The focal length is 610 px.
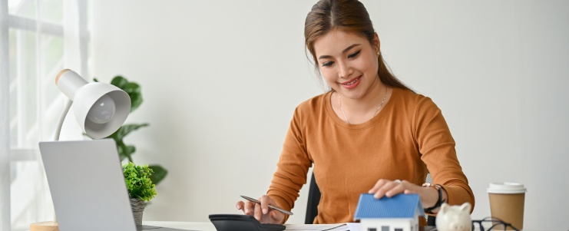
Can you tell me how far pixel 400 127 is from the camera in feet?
6.27

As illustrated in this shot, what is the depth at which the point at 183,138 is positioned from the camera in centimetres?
377

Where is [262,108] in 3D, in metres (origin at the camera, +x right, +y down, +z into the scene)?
(-0.13, -0.04, 3.62)

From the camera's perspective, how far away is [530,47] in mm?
3064

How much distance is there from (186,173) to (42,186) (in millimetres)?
848

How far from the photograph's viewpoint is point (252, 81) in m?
3.64

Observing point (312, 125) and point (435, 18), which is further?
point (435, 18)

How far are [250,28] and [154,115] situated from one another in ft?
2.70

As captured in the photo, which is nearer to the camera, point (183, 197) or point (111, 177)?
point (111, 177)

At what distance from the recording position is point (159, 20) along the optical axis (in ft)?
12.5

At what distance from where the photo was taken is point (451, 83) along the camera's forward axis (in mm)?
3213

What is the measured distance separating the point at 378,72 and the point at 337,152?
0.30 meters

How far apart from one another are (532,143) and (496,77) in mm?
375

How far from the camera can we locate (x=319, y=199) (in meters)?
2.18

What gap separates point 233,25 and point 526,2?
1.63m

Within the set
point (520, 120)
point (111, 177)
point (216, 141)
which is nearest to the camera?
point (111, 177)

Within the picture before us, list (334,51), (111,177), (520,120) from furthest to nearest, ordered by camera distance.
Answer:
(520,120), (334,51), (111,177)

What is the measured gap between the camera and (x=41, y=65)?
332 cm

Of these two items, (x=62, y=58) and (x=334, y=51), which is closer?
(x=334, y=51)

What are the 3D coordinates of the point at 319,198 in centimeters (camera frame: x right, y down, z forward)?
(12, 29, 218)

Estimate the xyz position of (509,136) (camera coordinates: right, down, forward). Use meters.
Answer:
(1.14, 0.11, 3.12)

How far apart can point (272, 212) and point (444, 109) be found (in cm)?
176

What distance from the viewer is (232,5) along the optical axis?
3680 mm
